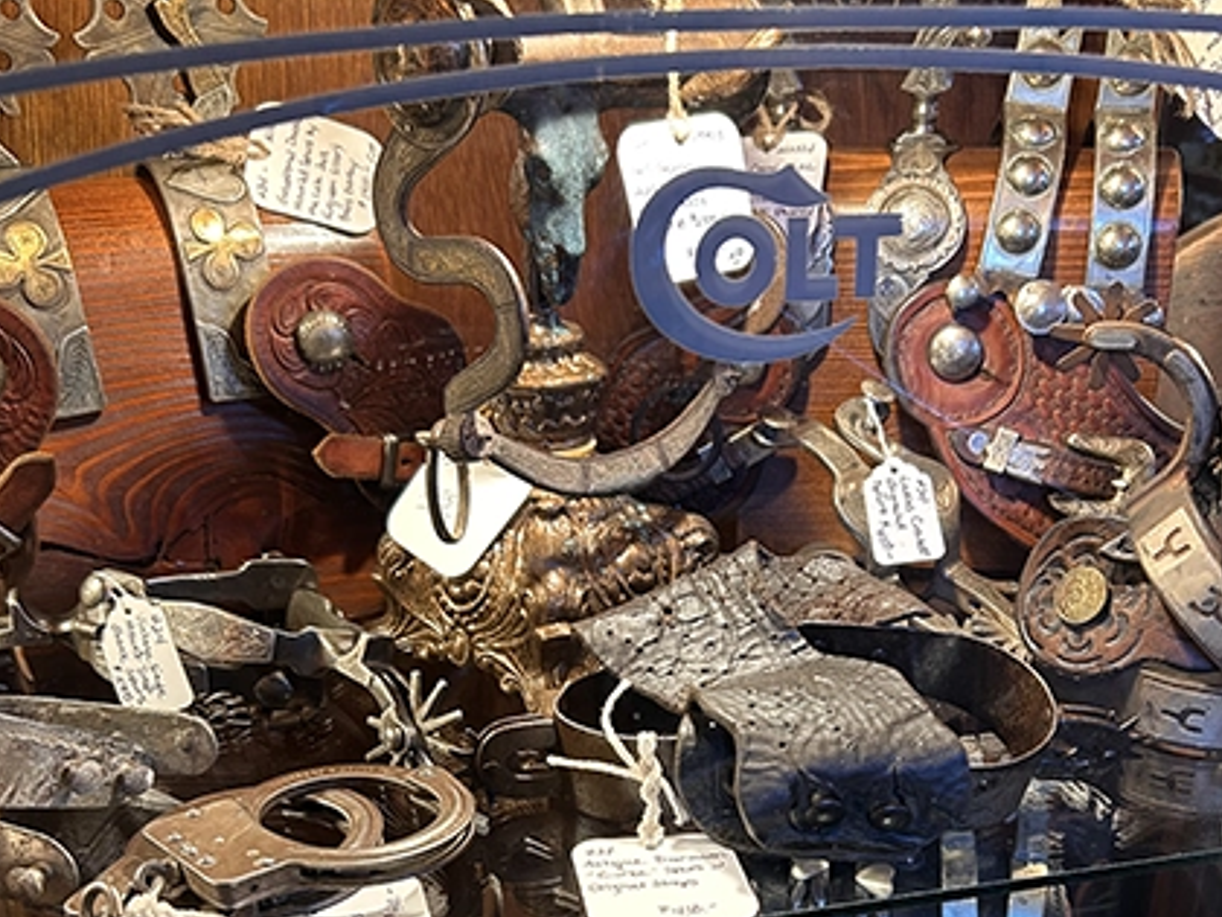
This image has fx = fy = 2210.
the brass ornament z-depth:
71.8 centimetres
